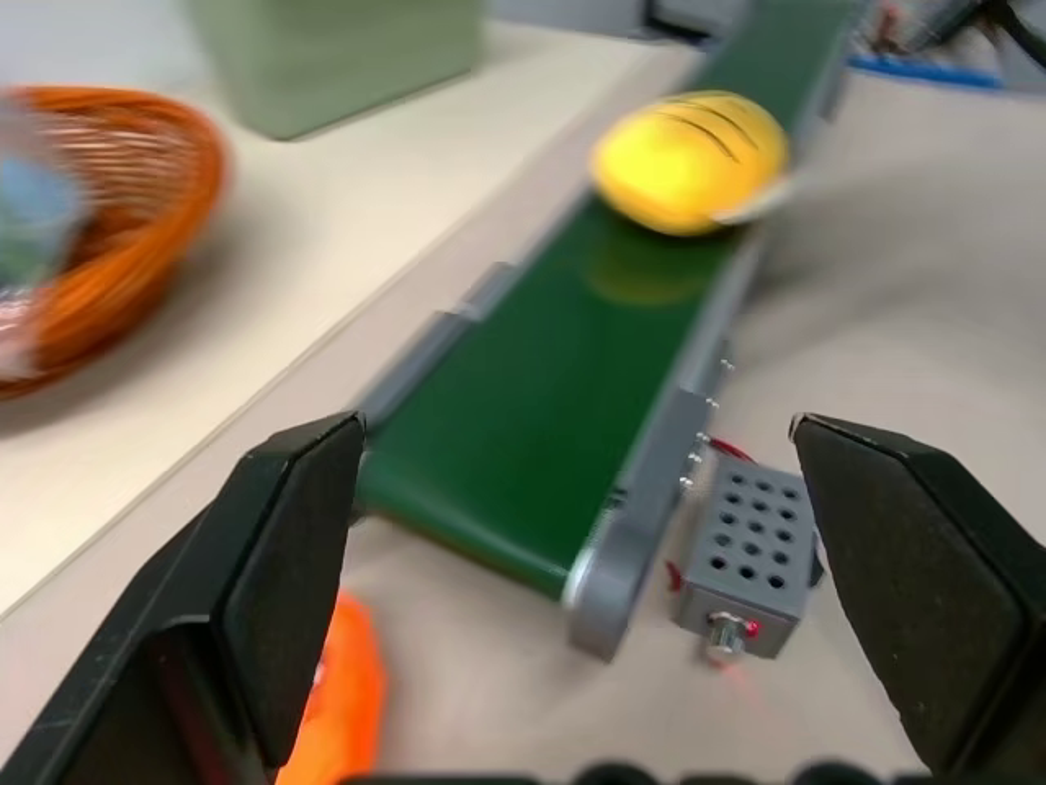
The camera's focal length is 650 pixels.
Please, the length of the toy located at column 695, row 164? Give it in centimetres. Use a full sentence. The length of the toy located at column 695, row 164 is about 9.4cm.
